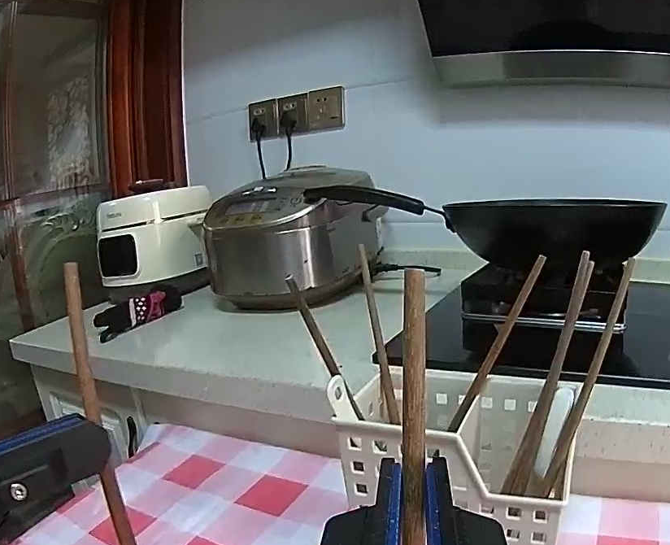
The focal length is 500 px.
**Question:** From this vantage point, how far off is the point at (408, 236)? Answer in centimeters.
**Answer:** Depth: 105.5 cm.

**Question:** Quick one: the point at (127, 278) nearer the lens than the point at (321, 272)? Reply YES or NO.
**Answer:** NO

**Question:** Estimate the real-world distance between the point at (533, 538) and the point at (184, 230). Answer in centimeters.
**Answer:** About 90.3 cm.

